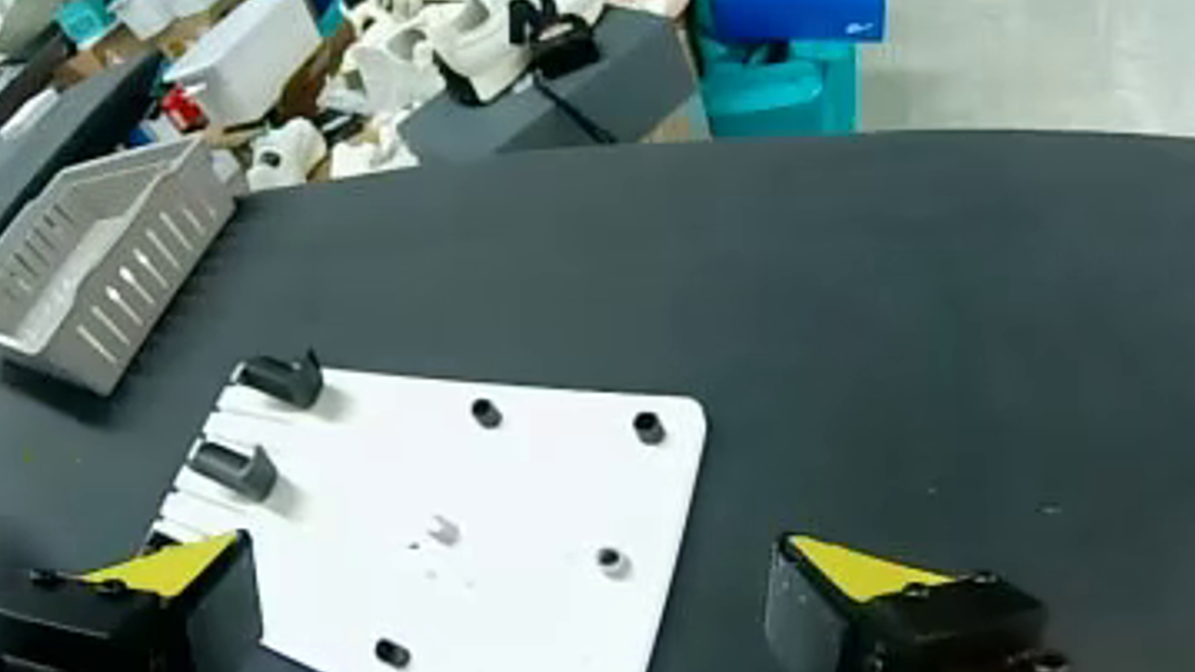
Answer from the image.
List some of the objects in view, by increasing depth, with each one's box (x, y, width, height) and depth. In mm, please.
black plastic part: [186, 439, 90, 63], 328 mm
black plastic part: [236, 349, 87, 60], 368 mm

